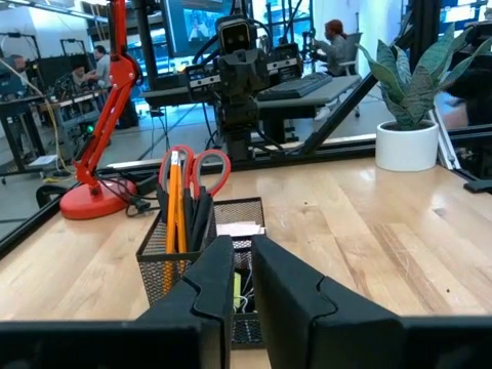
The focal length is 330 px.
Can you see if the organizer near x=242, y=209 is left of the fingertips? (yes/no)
no
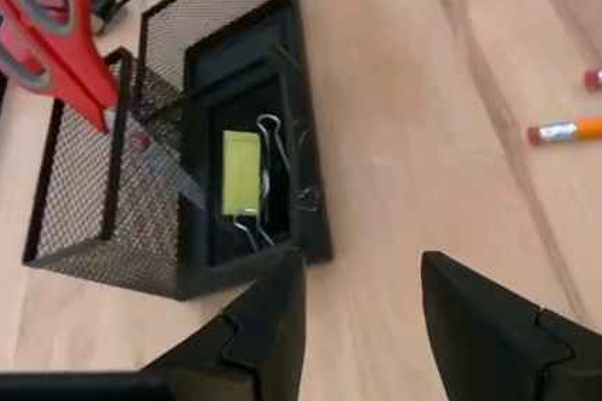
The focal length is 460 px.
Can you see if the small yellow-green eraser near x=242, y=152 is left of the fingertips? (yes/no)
yes
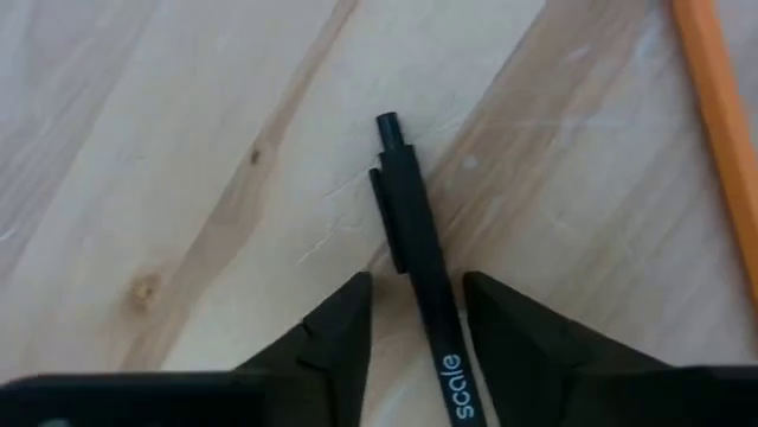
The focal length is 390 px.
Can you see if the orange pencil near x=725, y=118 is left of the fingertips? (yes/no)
no
